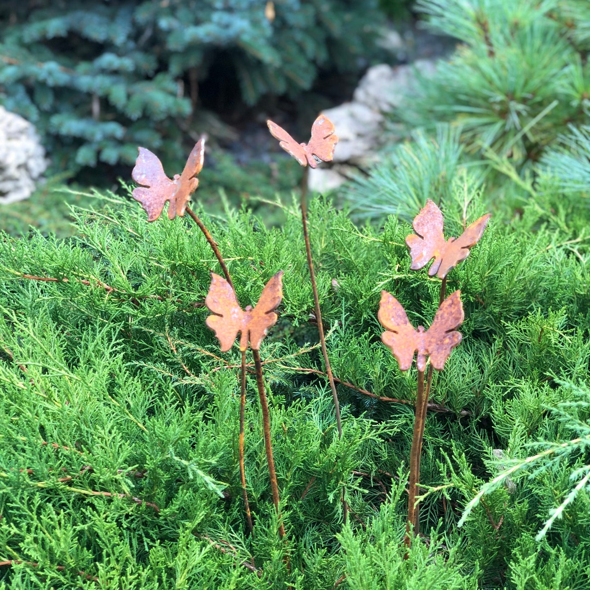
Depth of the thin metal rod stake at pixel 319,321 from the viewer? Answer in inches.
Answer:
~32.2 in
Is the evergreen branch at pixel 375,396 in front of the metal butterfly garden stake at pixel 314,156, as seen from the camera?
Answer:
no
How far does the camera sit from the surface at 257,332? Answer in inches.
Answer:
~29.1 in
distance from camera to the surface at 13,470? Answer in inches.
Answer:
~30.5 in
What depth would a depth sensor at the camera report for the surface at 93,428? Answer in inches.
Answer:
~32.6 in
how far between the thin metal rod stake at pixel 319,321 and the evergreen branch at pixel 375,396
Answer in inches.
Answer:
~5.6 in
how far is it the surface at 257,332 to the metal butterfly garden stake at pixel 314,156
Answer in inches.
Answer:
~6.4 in
